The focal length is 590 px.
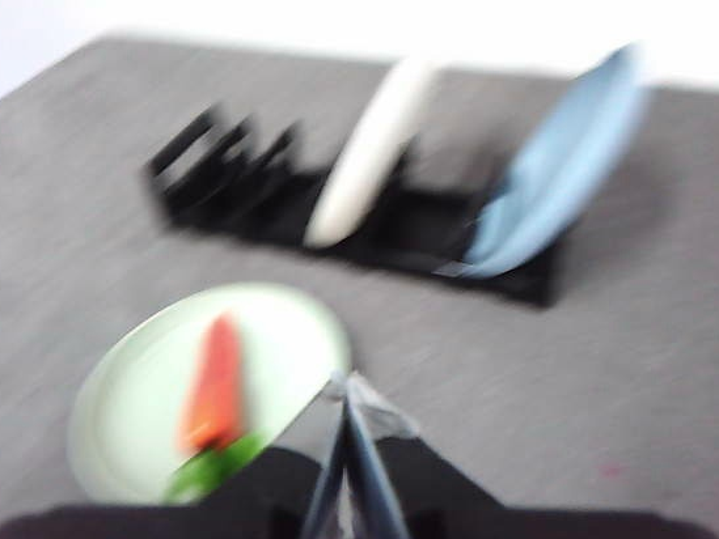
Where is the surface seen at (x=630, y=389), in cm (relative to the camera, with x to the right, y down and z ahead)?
(19.7, 8.7, 43.5)

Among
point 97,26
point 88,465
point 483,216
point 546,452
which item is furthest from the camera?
point 97,26

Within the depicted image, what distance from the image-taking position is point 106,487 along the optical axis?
1.381ft

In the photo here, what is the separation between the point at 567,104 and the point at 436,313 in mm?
196

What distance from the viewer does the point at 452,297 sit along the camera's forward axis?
1.701 ft

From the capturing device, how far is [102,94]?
34.75 inches

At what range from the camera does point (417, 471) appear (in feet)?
0.29

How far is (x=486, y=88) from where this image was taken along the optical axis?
0.76 m

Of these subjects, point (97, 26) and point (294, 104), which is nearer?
point (294, 104)

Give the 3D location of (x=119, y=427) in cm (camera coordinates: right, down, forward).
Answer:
(-18.7, 12.3, 45.6)

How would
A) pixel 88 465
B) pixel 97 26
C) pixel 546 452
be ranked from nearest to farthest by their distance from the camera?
pixel 546 452 → pixel 88 465 → pixel 97 26

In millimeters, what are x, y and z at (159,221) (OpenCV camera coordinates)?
(-219, -52, 643)

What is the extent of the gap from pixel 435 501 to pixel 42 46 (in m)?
1.25

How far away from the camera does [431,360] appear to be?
47.2 cm

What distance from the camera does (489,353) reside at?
1.545 feet

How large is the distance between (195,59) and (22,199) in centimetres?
36.8

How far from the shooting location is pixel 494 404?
0.44m

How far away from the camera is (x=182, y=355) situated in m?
0.50

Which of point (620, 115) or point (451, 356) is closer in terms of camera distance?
point (620, 115)

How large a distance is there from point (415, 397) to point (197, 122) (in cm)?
35.3

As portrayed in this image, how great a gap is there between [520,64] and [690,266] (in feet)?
1.27

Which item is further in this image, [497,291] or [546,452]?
[497,291]

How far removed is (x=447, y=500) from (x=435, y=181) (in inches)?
22.77
